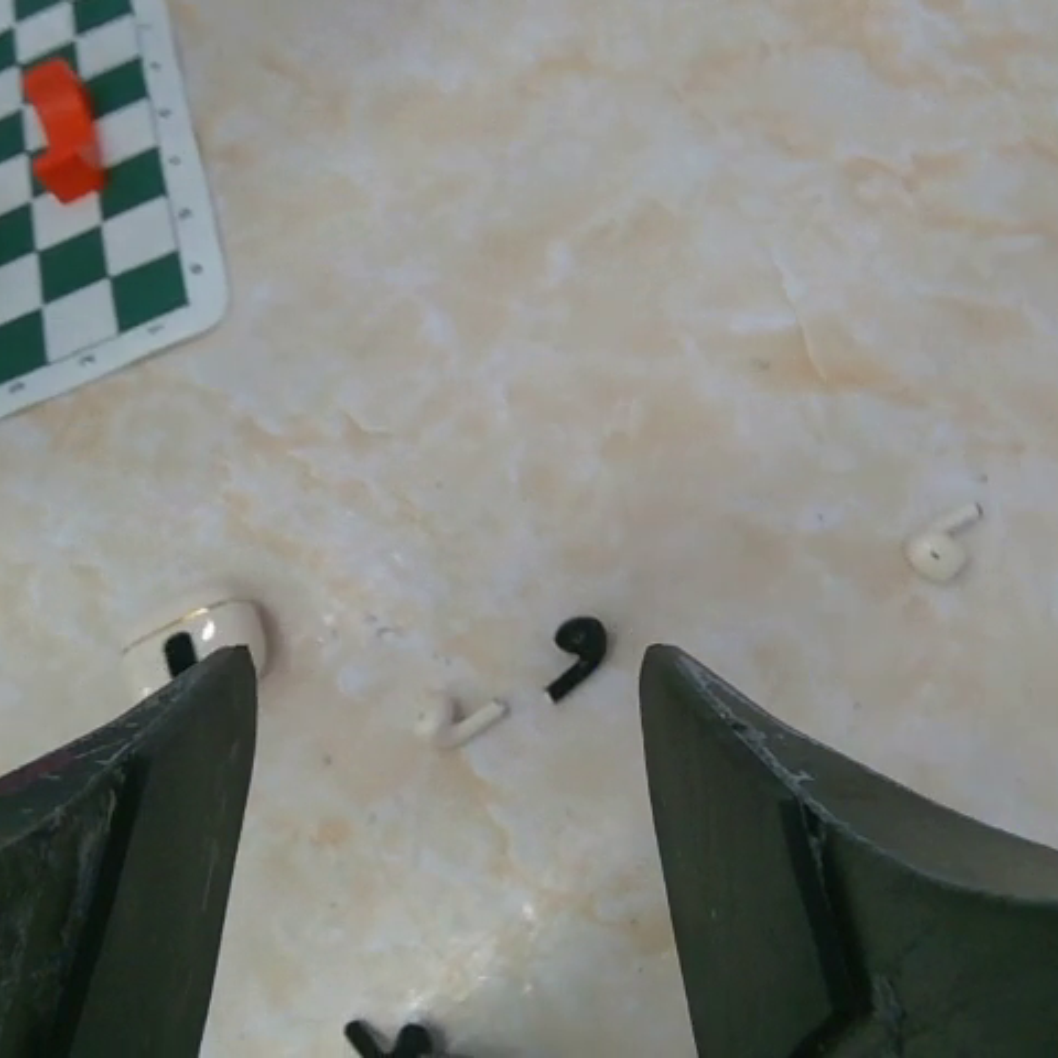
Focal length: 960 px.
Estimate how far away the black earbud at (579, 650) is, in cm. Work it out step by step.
Actual size ≈ 2.5 cm
Endpoints: (574, 689), (584, 617)
Size in pixels = √((584 - 574)² + (689 - 617)²) = 73 px
Distance = focal length × actual size / size in pixels = 960 × 2.5 / 73 = 32.9 cm
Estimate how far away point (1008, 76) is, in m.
0.38
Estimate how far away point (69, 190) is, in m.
0.48
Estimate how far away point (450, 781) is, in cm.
32.8
